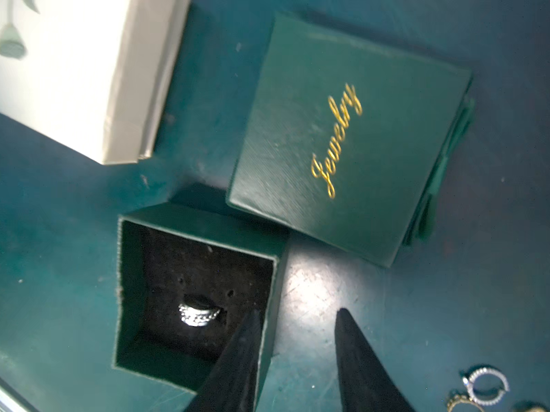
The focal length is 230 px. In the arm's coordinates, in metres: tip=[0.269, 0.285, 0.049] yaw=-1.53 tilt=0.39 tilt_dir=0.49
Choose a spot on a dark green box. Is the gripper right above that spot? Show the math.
Dark green box: at (142, 356)
Where the gripper would land: (312, 285)
Gap right in the picture ~ -0.093 m
Gap up in the picture ~ -0.036 m
Picture right, in the arm's axes = (cos(yaw), sin(yaw)) = (cos(-1.53), sin(-1.53)) = (0.041, -0.999)
Picture up, in the arm's axes = (-sin(yaw), cos(yaw)) = (0.999, 0.041)
Move = gap right * picture right + gap up * picture up = -0.093 * (0.041, -0.999) + (-0.036) * (0.999, 0.041) = (-0.040, 0.091) m
New position = tip + move = (0.269, 0.285) + (-0.040, 0.091) = (0.229, 0.376) m
Distance to move = sqrt((-0.040)**2 + 0.091**2) = 0.099 m
Lined up (within 0.02 m)? 0.099 >= 0.02, so no
